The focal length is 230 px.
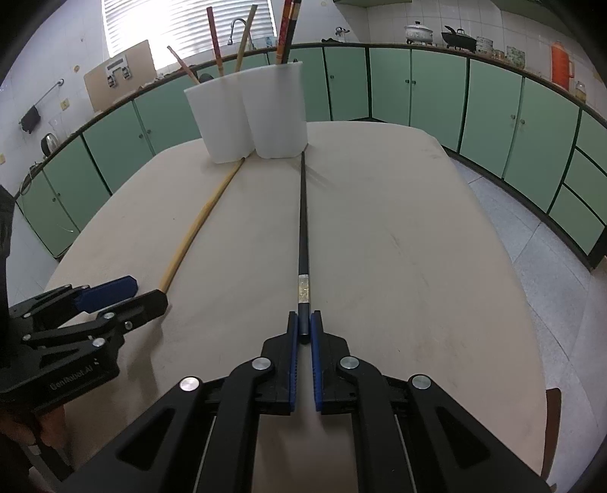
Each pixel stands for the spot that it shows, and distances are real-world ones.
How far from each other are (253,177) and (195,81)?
0.18 metres

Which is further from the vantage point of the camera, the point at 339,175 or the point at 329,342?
the point at 339,175

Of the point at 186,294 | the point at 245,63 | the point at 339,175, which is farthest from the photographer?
the point at 245,63

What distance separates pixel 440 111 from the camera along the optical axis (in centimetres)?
114.4

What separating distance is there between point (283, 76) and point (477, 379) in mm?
303

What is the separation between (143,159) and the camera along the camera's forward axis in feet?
3.97

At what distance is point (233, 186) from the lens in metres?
0.25

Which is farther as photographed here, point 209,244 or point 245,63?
point 245,63

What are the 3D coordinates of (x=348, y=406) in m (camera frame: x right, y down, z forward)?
(0.015, 0.049, 0.064)

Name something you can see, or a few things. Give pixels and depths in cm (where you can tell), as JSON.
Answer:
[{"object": "black chopstick", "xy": [302, 216], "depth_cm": 18.6}, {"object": "silvery band", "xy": [304, 290]}]

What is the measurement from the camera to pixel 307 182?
227mm

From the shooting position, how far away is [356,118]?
1.77 meters

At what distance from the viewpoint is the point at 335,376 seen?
2.92 inches

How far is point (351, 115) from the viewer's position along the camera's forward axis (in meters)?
1.73

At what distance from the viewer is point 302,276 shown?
0.479ft

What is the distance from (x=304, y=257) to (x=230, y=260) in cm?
5.7

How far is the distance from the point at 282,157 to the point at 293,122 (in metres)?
0.05

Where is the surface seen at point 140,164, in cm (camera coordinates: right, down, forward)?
(-112.3, -64.9, 121.7)
